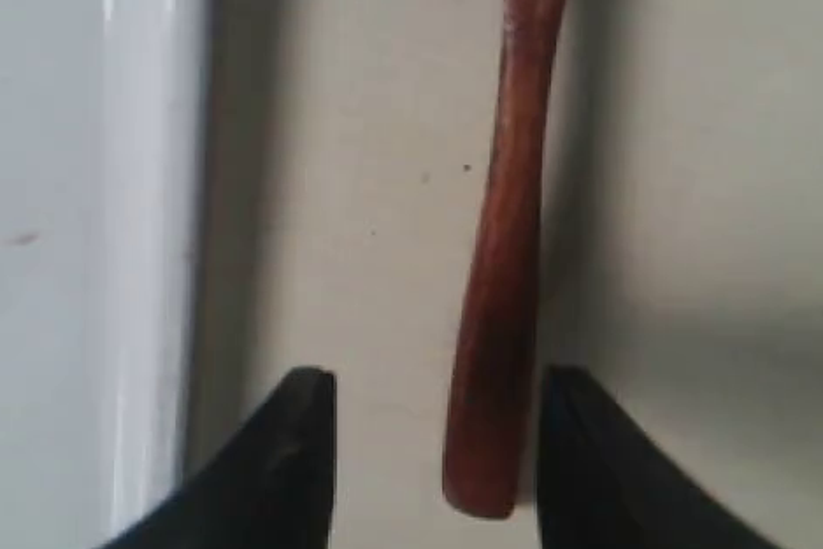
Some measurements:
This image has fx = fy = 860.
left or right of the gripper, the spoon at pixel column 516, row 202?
right

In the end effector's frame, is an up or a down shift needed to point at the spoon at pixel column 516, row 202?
up

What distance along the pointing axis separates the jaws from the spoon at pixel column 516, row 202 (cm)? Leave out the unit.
2.9

